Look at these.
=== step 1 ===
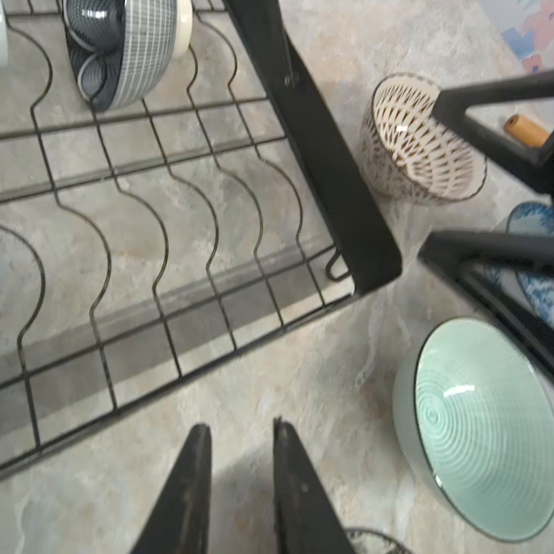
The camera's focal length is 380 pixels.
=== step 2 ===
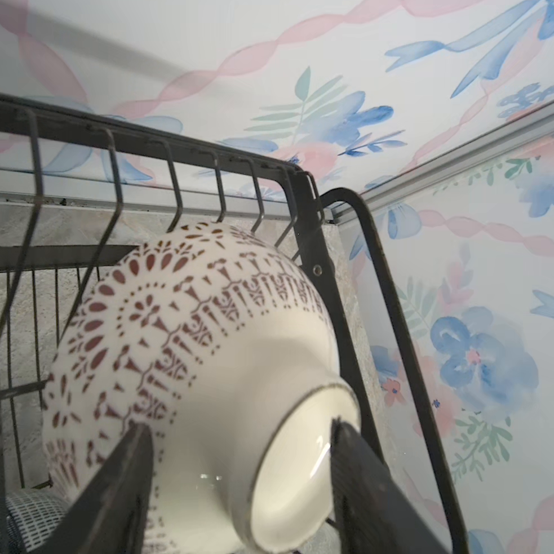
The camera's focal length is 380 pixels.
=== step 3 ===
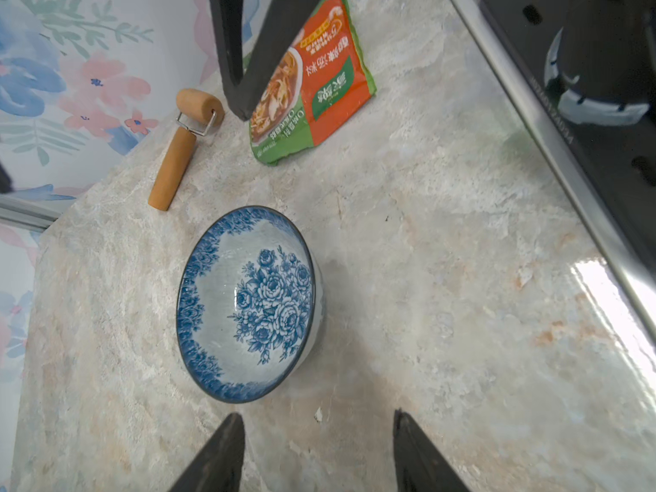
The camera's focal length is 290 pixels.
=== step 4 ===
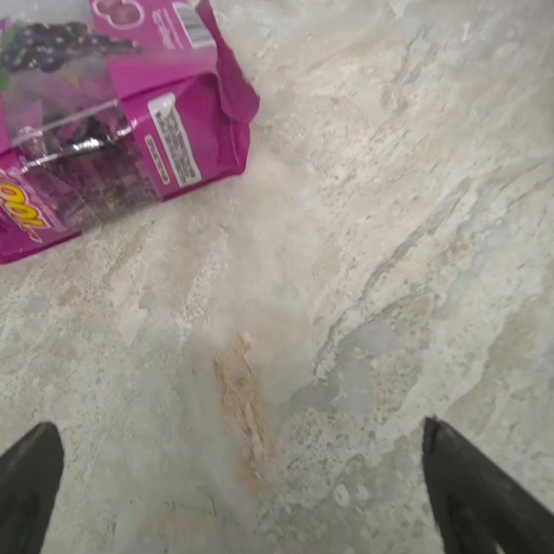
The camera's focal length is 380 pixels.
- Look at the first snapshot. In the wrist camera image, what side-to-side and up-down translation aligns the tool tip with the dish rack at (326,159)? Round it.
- Right: 6 centimetres, then up: 0 centimetres.
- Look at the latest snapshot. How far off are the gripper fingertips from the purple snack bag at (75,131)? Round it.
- 14 centimetres.
